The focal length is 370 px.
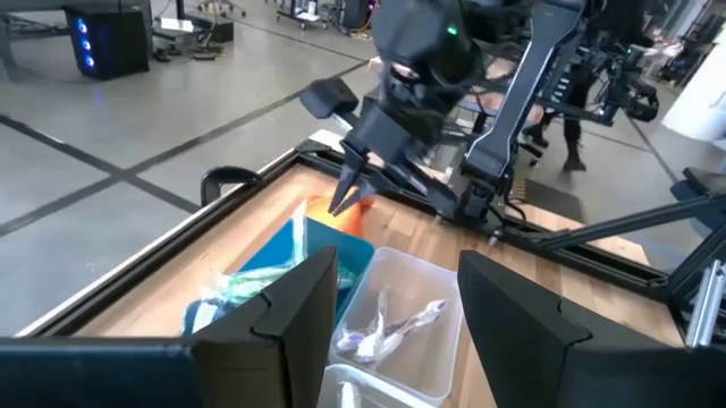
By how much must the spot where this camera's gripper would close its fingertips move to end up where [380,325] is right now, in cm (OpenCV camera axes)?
(0.6, 10.7, 28.0)

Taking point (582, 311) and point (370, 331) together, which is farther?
point (370, 331)

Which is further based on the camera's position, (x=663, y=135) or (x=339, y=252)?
(x=663, y=135)

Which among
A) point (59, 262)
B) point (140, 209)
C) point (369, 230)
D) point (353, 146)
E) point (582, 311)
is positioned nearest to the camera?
point (582, 311)

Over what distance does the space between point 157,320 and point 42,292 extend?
133.2 centimetres

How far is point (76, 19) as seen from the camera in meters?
2.66

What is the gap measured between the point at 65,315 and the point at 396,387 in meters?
0.35

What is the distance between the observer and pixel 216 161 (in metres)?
2.31

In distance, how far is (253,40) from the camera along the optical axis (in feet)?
15.67

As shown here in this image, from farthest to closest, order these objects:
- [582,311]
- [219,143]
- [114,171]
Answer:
1. [219,143]
2. [114,171]
3. [582,311]

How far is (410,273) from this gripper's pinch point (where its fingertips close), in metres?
0.41

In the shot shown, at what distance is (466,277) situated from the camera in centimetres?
9.8

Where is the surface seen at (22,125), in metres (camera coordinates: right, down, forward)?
(-2.072, -0.494, 2.195)

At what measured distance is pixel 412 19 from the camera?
0.27m

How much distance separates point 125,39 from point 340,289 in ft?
11.32

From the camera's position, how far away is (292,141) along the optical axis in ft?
8.91

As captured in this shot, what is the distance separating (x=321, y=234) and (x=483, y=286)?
44.1 cm

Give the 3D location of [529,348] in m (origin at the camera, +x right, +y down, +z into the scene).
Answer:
(0.031, 0.027, 0.069)

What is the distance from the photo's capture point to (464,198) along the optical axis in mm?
696

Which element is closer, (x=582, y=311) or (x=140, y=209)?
(x=582, y=311)

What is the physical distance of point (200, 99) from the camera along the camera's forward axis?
3023 millimetres

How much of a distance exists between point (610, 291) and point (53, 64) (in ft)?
13.05

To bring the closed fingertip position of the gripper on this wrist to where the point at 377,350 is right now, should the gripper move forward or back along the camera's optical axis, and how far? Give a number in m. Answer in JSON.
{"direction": "forward", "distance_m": 0.249}

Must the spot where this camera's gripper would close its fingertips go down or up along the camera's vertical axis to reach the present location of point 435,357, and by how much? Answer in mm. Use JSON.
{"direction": "down", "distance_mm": 165}

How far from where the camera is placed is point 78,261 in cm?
148.3

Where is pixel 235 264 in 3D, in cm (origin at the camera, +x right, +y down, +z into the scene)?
(-18.1, 8.1, 51.1)

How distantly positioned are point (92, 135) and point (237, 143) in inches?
33.83
